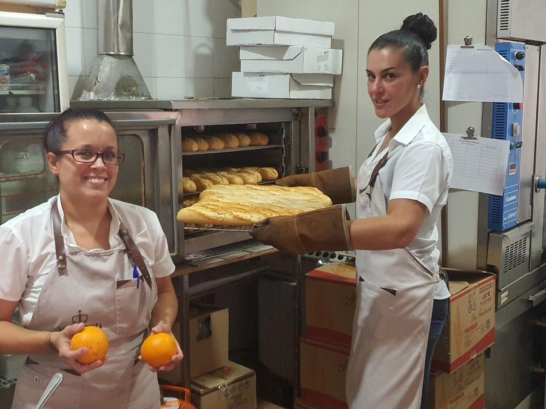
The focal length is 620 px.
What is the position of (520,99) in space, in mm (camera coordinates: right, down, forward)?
(1043, -444, 2632)

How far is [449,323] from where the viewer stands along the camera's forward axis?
2517mm

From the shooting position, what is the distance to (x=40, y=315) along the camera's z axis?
5.36 feet

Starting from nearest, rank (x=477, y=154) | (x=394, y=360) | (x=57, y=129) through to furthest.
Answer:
1. (x=57, y=129)
2. (x=394, y=360)
3. (x=477, y=154)

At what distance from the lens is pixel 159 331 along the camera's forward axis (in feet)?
5.65

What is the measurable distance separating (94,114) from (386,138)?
101 cm

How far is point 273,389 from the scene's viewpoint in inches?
136

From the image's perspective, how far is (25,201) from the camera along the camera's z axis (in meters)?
2.21

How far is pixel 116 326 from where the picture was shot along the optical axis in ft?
5.64

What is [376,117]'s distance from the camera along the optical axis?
122 inches

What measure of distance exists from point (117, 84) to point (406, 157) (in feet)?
4.82

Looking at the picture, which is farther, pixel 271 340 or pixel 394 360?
pixel 271 340

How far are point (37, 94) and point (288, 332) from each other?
175 cm

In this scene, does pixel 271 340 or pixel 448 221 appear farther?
pixel 271 340

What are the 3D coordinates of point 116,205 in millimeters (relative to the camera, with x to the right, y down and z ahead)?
(-463, 4, 1845)

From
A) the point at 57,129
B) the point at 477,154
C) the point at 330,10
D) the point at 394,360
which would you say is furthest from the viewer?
the point at 330,10

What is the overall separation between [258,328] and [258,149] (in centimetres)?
109

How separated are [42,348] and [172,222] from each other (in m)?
0.99

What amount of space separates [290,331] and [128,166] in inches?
53.9

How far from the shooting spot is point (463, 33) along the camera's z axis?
2.72 m

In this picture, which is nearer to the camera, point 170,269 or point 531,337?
point 170,269

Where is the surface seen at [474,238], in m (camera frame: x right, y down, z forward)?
(0.91, 0.15, 2.83)

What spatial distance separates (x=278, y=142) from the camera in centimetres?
316
